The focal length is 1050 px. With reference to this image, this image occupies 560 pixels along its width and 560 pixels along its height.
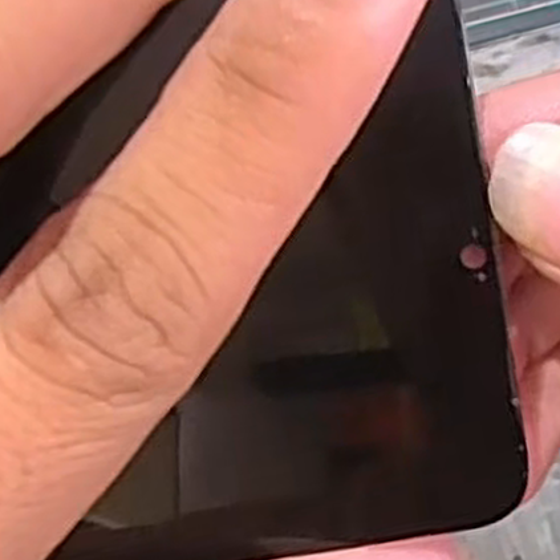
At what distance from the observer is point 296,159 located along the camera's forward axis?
10.2 centimetres

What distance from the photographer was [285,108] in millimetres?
100

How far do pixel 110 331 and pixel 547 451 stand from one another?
0.226 feet

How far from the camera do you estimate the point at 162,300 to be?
3.91 inches

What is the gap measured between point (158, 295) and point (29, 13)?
0.028 m

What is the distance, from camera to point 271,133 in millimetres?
100

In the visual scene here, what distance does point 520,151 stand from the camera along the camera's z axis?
11.6cm

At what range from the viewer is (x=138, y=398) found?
101 millimetres

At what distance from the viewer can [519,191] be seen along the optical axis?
117 millimetres

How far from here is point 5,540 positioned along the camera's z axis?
0.319 ft

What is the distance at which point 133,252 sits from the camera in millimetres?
99

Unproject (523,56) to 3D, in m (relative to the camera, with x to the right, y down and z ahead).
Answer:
(0.106, -0.097, 0.445)

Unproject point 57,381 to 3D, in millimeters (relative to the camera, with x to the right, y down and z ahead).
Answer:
(-20, 9, 97)

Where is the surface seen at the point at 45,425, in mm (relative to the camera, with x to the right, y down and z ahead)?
(-21, 13, 96)
